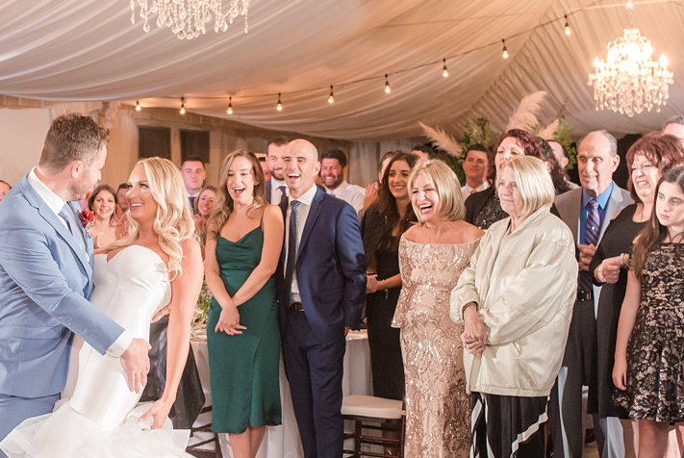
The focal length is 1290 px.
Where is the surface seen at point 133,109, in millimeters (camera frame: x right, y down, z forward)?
(-2266, -1301, 13951)

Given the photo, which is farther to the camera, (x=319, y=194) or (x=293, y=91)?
(x=293, y=91)

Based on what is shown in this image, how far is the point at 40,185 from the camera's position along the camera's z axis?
3.94m

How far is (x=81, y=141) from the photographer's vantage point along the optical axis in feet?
12.9

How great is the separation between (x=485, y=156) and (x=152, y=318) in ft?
10.2

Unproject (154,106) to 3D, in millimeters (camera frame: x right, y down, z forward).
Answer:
(-2058, -1344, 14115)

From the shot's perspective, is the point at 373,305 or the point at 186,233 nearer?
the point at 186,233

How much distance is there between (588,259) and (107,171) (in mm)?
8624

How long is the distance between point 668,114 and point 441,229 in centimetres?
1118

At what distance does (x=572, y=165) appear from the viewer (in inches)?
546

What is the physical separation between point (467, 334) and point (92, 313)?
1.90m

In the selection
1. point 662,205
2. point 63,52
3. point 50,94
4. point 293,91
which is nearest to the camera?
point 662,205

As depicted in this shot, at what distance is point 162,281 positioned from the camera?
4213 mm

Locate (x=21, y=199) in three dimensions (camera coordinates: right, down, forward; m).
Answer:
(-0.98, -0.09, 3.88)

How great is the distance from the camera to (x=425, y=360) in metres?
5.55

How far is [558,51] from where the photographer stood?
15.1 meters

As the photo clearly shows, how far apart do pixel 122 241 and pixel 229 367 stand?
1.75 meters

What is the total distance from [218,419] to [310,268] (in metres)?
0.85

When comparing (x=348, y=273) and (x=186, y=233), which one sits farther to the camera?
(x=348, y=273)

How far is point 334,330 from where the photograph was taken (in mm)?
5968

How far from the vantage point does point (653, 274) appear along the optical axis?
5305 mm

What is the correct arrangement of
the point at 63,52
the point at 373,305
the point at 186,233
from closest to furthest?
the point at 186,233
the point at 373,305
the point at 63,52

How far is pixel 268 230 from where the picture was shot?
235 inches
